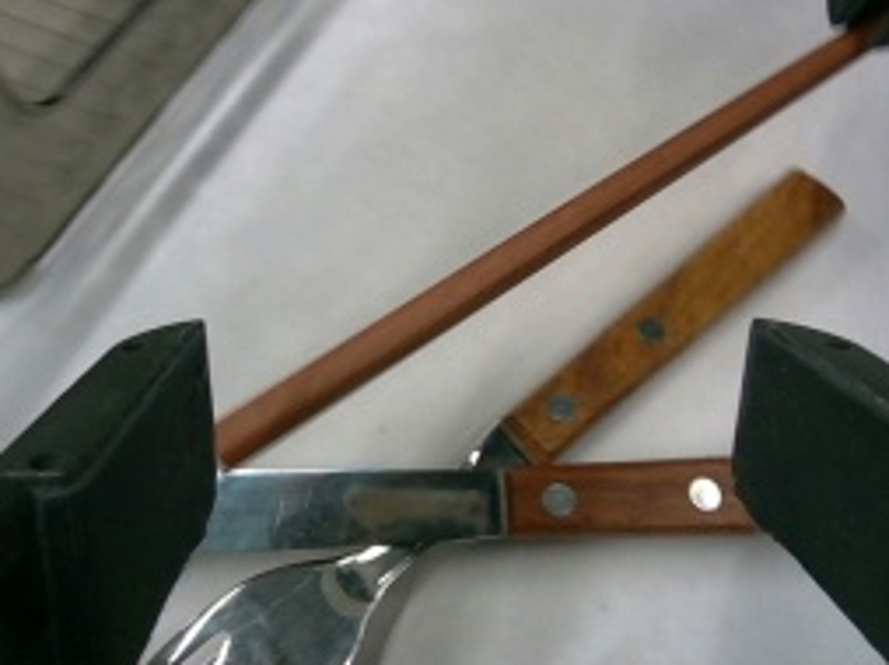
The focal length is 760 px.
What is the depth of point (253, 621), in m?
0.13
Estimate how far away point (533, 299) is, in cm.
17.7
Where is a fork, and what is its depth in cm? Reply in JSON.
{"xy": [260, 656], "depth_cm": 12.8}
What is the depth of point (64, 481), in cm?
6.3
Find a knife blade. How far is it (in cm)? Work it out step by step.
Location: (295, 509)
Edges: (477, 469), (479, 536)
Size in the image = sqrt((479 - 477)**2 + (536 - 469)**2) = 67 px
Actual size ~ 1.2 cm
Depth = focal length * actual size / size in the image = 760 * 1.2 / 67 = 13.6 cm
